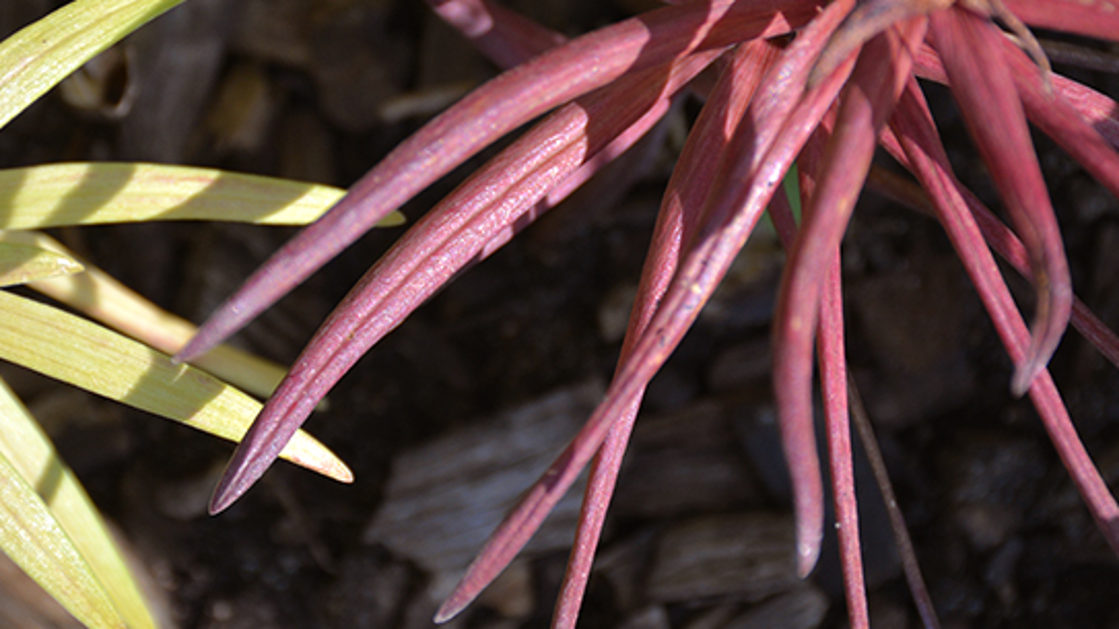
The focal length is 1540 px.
Question: Point (1093, 227) and the wood chip at pixel (479, 483): distance, in millimeters? Tell me briefly.
Answer: It comes to 100 mm.

Question: quick q: the wood chip at pixel (479, 483) under 100 mm from the cam?
Answer: No

Question: What is the depth value of point (468, 471), in millimeters? Tell me briefly.
Answer: That's 233 mm.

